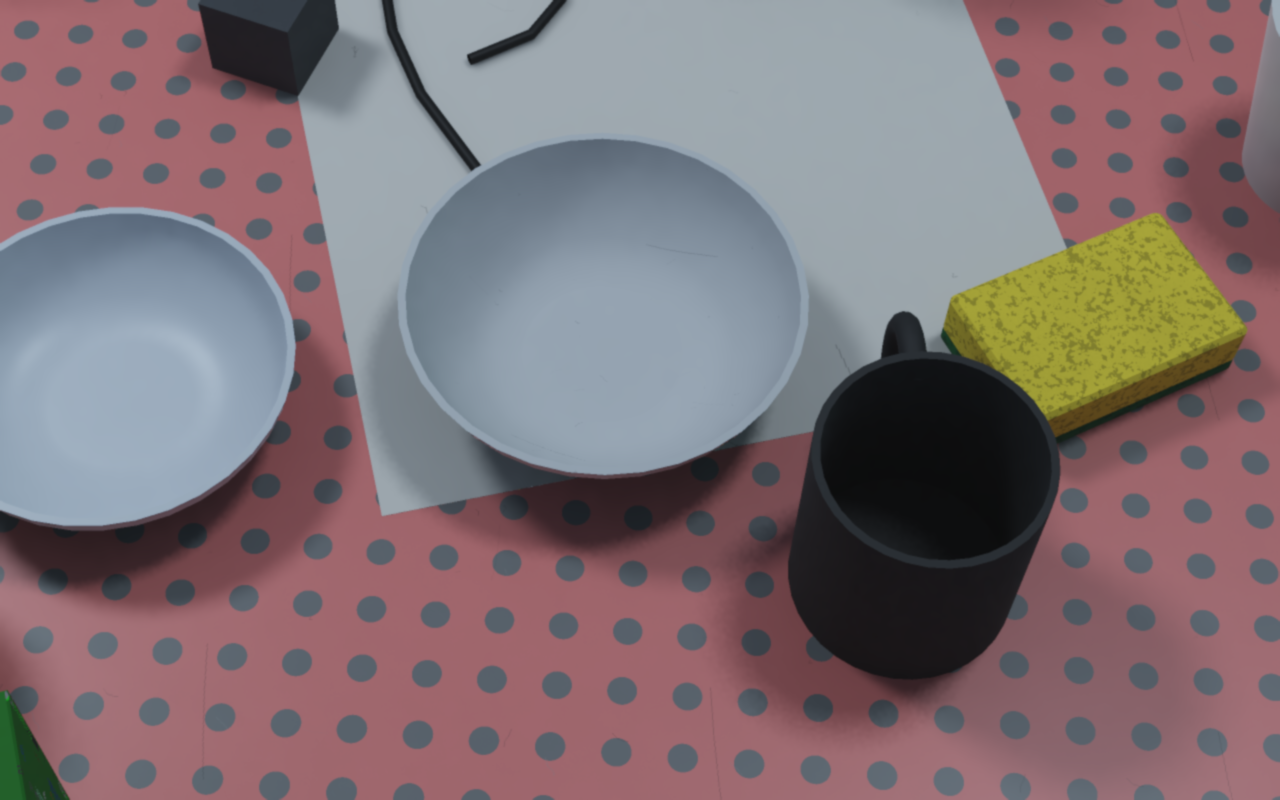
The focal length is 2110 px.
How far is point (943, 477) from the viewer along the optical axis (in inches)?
31.49

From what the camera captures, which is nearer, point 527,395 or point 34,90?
point 527,395

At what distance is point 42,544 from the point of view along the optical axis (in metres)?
0.79

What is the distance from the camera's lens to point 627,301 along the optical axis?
84.8 centimetres

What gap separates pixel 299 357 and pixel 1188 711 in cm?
36.5

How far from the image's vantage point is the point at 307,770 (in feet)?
2.45

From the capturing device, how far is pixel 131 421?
2.667 ft

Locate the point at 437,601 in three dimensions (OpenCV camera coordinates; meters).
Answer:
(-0.075, 0.075, 0.781)

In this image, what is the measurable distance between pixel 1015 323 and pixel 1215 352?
8.0cm

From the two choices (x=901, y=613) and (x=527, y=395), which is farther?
(x=527, y=395)

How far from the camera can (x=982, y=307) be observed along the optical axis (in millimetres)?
822

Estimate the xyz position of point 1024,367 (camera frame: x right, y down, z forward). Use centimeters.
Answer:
(14.7, -1.2, 80.8)

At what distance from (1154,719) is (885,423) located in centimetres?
14.5

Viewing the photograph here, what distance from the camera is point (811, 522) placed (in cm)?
72.9

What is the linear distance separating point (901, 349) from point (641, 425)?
11.7 centimetres

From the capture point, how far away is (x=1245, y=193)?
0.89 m

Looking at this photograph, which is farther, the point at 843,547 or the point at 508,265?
the point at 508,265
